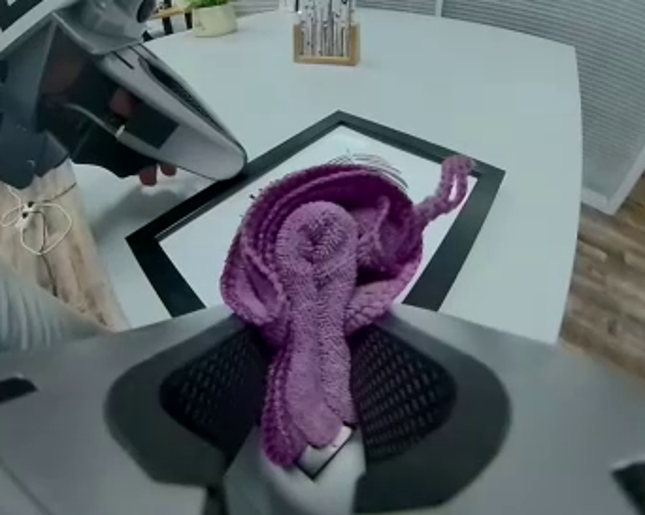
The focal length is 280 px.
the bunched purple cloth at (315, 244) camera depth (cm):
9.8
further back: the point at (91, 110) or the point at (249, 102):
point at (249, 102)
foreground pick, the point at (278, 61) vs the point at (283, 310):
point at (283, 310)
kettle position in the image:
Kettle not visible
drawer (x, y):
Not in view
